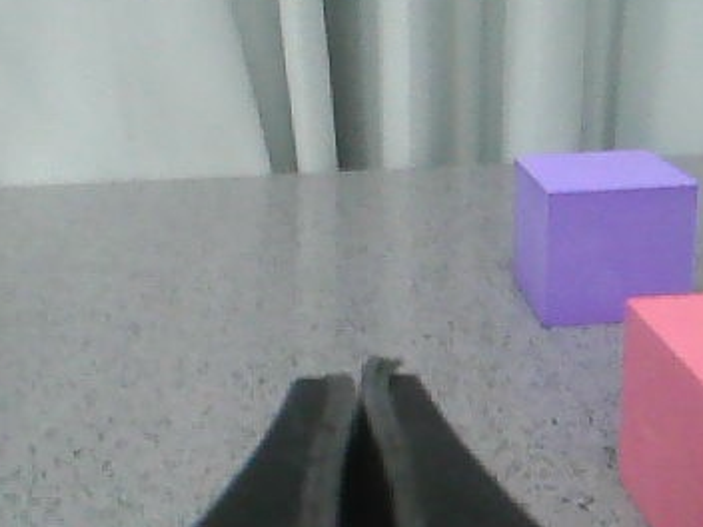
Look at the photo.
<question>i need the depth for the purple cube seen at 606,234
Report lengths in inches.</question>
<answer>15.5 in</answer>
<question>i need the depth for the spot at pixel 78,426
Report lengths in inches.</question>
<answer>13.6 in</answer>
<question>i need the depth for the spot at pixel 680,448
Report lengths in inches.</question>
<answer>9.9 in</answer>
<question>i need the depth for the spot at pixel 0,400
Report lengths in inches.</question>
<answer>14.4 in</answer>
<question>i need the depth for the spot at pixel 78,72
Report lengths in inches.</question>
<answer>24.6 in</answer>
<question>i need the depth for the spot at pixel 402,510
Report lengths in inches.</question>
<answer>3.4 in</answer>
